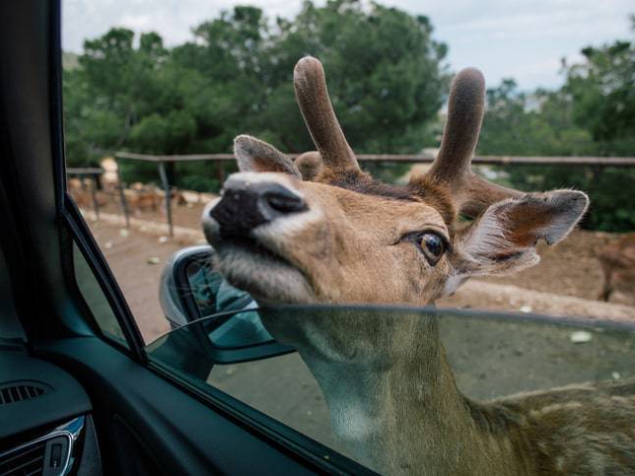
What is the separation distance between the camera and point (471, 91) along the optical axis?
1767mm

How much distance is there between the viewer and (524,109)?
22.7 feet

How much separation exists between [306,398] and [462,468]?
0.91 m

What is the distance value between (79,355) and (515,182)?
6874mm

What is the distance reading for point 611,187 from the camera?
737 centimetres

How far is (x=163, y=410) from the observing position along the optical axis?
4.82 ft

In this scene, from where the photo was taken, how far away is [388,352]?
1.30m

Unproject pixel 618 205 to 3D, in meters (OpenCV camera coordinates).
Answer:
(5.71, -0.62, 8.01)

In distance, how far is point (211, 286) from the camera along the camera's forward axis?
1649 mm

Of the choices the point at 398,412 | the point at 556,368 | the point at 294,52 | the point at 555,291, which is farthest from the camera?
the point at 555,291

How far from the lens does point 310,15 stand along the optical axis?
265cm

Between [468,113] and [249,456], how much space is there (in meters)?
1.52

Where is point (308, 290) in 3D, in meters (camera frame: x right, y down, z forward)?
(-0.02, 0.11, 0.94)

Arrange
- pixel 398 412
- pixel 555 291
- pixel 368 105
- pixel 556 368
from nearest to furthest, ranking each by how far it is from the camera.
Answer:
1. pixel 398 412
2. pixel 556 368
3. pixel 368 105
4. pixel 555 291

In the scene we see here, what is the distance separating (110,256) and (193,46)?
3.13m

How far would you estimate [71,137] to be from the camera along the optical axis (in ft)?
34.6

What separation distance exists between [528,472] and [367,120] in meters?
3.73

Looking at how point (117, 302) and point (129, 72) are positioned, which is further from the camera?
point (129, 72)

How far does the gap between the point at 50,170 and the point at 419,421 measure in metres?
1.52

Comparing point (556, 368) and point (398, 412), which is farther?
point (556, 368)

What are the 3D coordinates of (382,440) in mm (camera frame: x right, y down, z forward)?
(207, 647, 1366)

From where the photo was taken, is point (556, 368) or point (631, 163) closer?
point (556, 368)

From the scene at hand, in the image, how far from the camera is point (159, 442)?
1383mm
